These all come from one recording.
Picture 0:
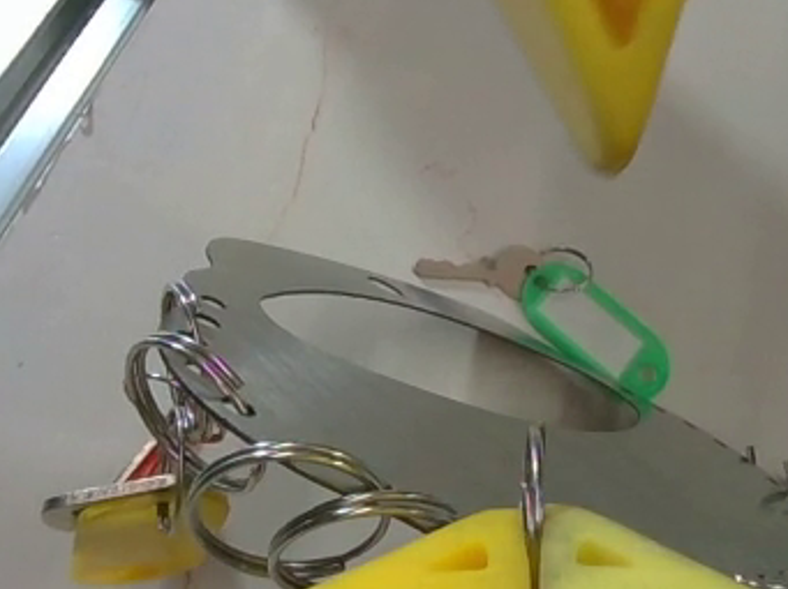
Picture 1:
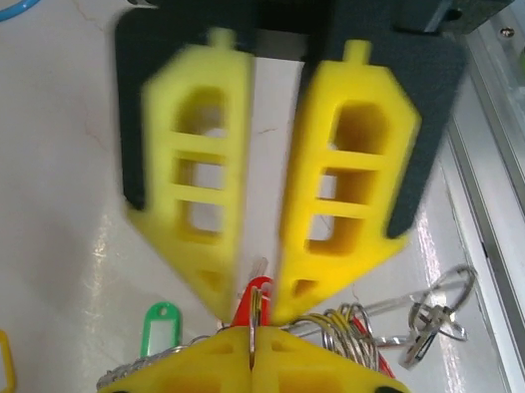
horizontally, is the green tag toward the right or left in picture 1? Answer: left
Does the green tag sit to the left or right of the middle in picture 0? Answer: right
